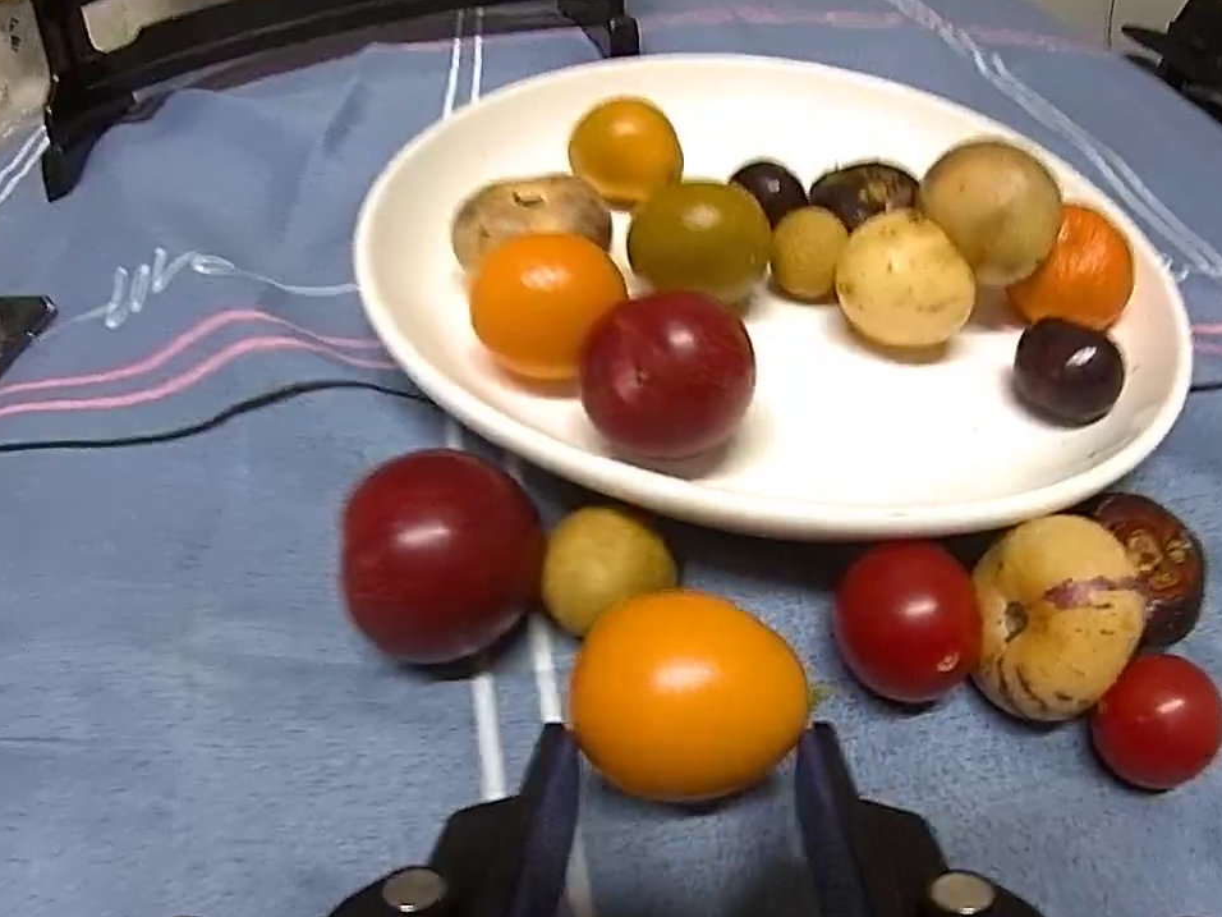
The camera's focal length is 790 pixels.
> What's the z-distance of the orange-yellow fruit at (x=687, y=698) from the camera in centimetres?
11.4 cm
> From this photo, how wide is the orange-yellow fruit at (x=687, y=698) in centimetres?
3.6 cm
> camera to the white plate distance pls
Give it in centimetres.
19.3 cm
